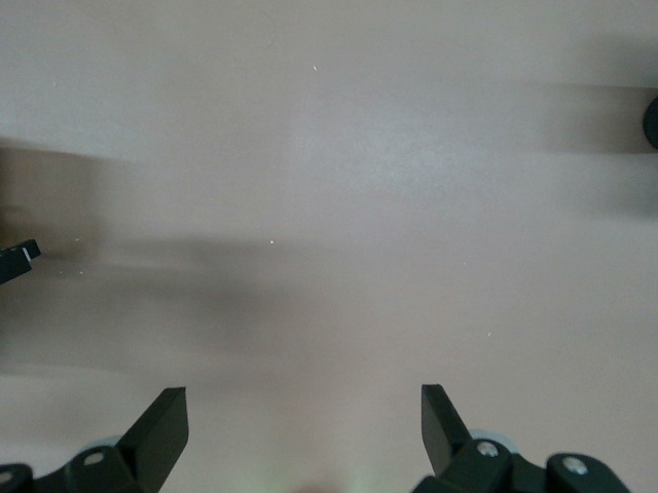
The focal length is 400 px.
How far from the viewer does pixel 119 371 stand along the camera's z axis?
668mm

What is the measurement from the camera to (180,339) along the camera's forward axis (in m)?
0.659

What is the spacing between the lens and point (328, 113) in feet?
1.981

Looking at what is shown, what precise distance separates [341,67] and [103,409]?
689mm

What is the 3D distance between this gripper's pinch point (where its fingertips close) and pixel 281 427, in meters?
0.582

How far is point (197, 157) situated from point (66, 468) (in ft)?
1.855

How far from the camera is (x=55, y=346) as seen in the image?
25.98 inches

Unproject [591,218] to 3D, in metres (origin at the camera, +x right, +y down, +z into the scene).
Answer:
(0.414, -0.048, 0.627)

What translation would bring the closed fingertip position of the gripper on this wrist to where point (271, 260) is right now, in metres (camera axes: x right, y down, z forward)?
(-0.085, -0.040, 0.475)

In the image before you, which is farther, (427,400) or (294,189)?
(294,189)

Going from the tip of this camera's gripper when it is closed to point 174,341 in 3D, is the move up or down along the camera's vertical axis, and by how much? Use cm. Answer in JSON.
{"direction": "down", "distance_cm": 9.6}

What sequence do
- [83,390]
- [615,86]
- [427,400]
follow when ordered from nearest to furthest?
[427,400]
[615,86]
[83,390]

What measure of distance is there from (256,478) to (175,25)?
75.4 centimetres

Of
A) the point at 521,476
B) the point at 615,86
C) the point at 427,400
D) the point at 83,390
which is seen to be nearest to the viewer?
the point at 521,476

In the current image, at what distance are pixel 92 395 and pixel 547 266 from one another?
79.2 cm

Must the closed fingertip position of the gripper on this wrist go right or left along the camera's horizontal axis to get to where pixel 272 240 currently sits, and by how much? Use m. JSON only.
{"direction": "left", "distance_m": 0.082}

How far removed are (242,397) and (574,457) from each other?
0.646 metres

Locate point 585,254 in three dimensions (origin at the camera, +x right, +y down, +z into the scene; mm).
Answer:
(409, 10, 636)

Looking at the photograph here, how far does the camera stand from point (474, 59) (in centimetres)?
59.1

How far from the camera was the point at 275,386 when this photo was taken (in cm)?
67.2

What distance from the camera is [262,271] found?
2.104 feet

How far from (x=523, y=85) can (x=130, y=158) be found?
61.3 cm

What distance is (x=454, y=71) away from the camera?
23.39 inches

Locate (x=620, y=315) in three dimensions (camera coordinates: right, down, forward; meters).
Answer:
(0.478, 0.112, 0.652)

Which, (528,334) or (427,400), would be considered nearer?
(427,400)

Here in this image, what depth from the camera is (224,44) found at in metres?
0.588
